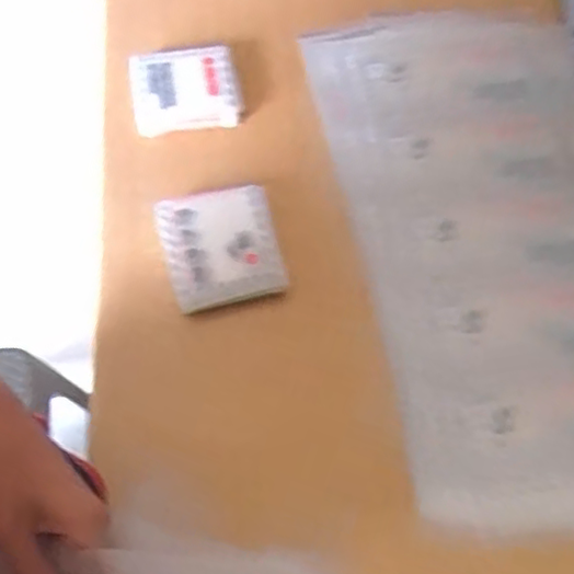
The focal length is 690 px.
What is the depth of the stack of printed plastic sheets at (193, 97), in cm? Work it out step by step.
Edge pixels: (131, 98), (240, 84)
Physical size ~ 13.1 cm
Apparent size = sqrt((240 - 131)**2 + (98 - 84)**2) = 110 px
Distance from the camera = focal length * physical size / apparent size = 690 * 13.1 / 110 = 82.2 cm
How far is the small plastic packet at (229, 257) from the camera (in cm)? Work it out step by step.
Edge pixels: (163, 260), (275, 234)
Physical size ~ 12.6 cm
Apparent size = sqrt((275 - 163)**2 + (260 - 234)**2) = 115 px
Distance from the camera = focal length * physical size / apparent size = 690 * 12.6 / 115 = 75.6 cm
